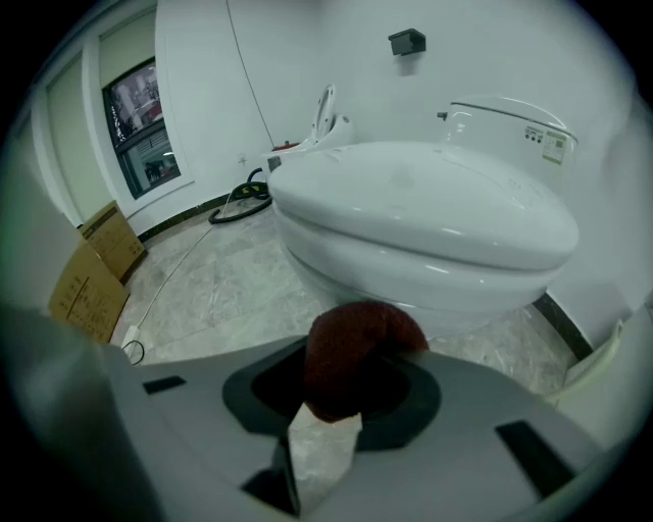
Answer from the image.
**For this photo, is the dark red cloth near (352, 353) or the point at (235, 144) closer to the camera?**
The dark red cloth near (352, 353) is in front.

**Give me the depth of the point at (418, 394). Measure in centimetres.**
Maybe 4.1 cm.

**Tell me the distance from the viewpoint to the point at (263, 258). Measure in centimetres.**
72.5 cm or so.

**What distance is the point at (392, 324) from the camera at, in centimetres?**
8.0 cm from the camera.

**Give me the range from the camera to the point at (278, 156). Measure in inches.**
Approximately 29.9 in.

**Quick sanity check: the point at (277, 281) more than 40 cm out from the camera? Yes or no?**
yes

